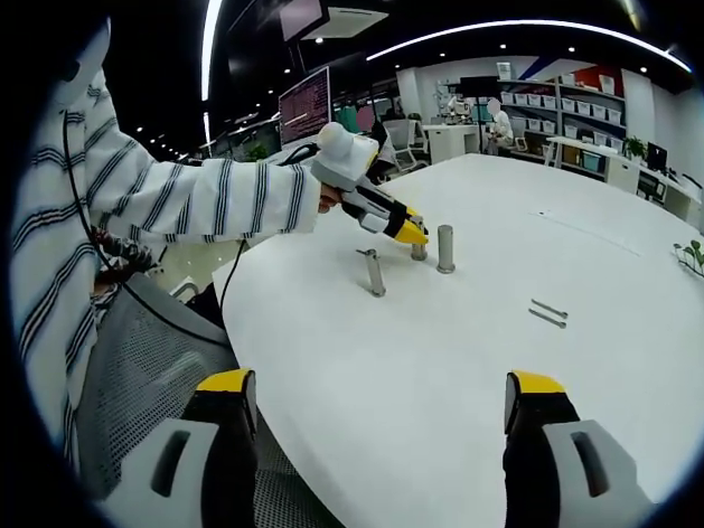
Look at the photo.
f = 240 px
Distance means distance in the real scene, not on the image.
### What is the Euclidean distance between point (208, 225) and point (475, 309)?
334 mm

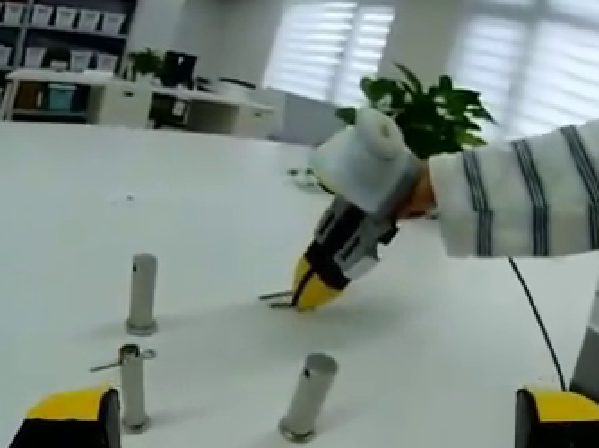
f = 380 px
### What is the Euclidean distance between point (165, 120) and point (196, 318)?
3959 mm

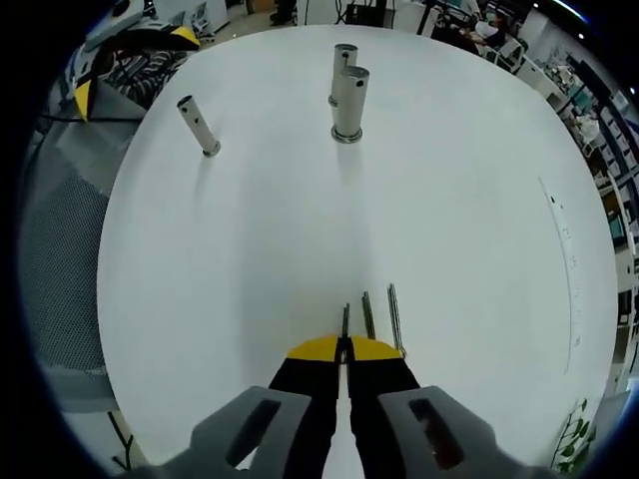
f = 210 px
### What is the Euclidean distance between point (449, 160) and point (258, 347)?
221 mm

